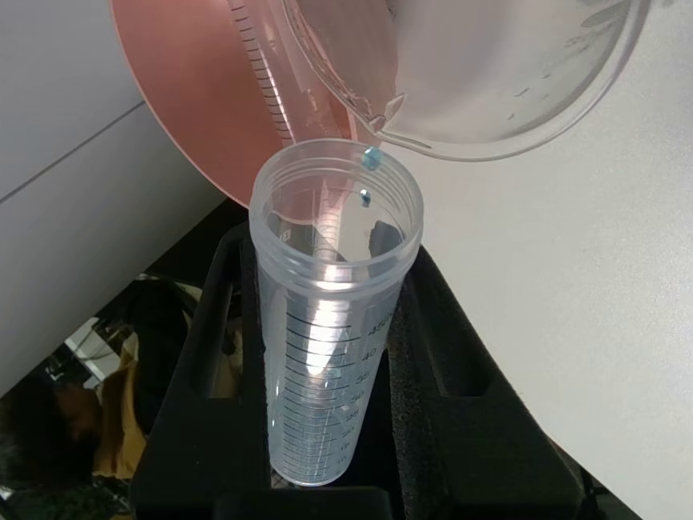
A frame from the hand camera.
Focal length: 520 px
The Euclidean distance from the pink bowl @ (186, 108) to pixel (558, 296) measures 23 centimeters.
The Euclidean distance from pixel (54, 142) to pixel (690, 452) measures 46 centimeters.
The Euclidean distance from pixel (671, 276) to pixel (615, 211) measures 4 centimeters.
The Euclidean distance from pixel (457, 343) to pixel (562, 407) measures 32 centimeters.
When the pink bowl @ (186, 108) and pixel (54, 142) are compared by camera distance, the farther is pixel (54, 142).
